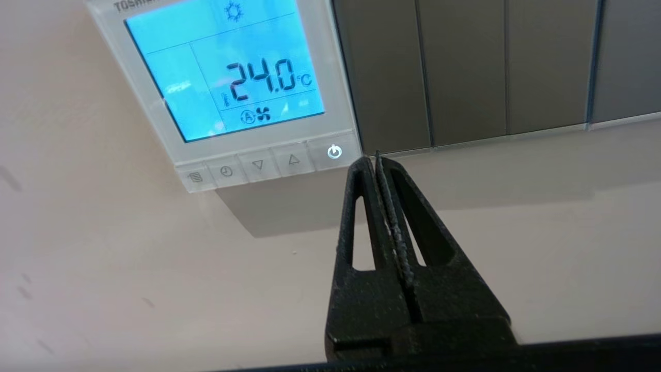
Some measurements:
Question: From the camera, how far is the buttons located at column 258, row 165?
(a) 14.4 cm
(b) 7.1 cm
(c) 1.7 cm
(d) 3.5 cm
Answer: a

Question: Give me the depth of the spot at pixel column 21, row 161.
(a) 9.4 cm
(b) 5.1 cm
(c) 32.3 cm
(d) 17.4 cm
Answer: d

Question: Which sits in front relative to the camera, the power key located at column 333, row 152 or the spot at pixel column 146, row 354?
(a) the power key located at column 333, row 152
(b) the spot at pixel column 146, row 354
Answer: a

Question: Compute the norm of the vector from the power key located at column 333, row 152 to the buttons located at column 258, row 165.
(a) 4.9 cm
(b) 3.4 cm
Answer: b

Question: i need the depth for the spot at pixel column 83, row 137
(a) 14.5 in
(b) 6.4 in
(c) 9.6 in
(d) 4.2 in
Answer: b

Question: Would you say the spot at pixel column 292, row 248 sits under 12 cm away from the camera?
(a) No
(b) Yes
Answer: a

